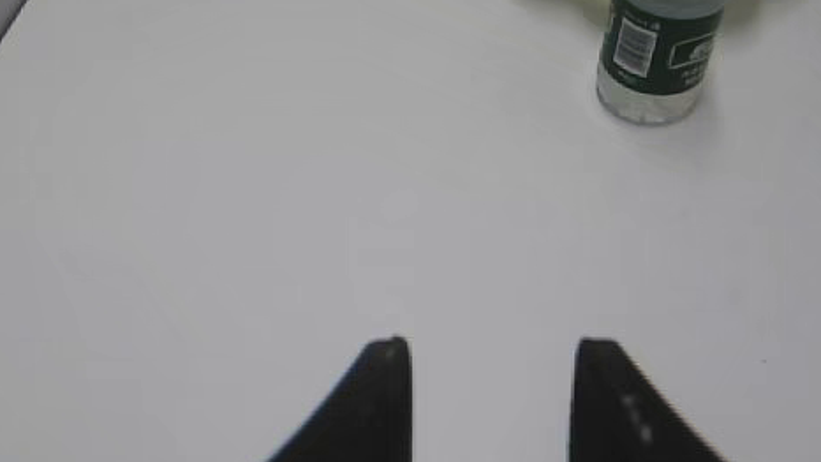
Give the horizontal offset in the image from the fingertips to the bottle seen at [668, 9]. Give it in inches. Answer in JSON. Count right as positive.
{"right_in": 3.6}
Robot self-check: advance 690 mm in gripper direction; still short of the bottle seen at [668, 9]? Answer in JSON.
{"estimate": false}
